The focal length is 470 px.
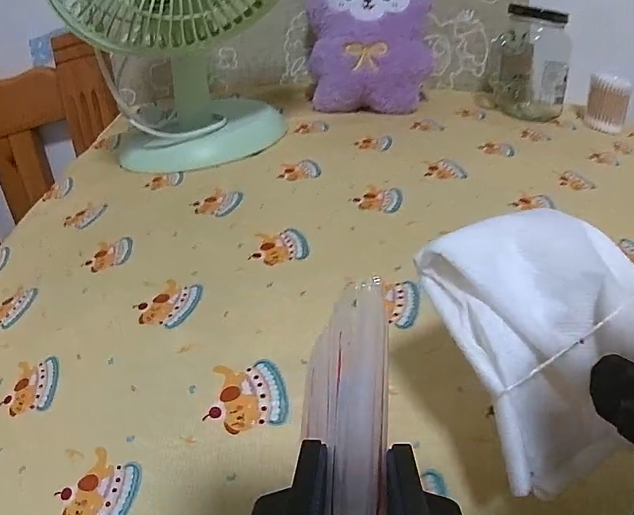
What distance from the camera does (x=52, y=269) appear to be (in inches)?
11.44

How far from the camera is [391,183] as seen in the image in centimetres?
35.5

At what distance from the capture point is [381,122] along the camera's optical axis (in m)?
0.483

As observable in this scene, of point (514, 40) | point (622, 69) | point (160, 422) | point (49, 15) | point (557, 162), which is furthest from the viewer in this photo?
point (622, 69)

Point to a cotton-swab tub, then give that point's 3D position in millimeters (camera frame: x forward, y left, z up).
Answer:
[610, 102], at (479, -352, 207)

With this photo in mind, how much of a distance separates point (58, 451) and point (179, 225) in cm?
18.3

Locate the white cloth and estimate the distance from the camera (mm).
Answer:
[545,320], 121 mm

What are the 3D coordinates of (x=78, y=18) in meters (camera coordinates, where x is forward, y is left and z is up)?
(0.277, 0.171, 0.178)

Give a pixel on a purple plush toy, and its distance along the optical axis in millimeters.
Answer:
(369, 30), 466 millimeters

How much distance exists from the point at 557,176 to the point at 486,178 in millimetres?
70

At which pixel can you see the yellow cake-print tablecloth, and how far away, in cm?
(193,228), 31.5 cm

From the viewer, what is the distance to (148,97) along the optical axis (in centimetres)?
60.4

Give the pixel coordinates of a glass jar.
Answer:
(534,64)

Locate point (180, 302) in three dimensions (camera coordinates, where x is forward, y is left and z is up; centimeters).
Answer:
(24.9, 7.4, -2.3)

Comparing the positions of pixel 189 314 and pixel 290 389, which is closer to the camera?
pixel 290 389

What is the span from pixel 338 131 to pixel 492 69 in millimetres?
233

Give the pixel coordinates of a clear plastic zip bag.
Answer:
[350,381]

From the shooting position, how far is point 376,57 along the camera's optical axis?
0.473 meters

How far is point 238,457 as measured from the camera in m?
0.167

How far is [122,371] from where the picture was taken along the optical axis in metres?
0.208

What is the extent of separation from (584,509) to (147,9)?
0.384m

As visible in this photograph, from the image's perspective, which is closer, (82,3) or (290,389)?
(290,389)

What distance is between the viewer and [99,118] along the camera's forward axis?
22.95 inches
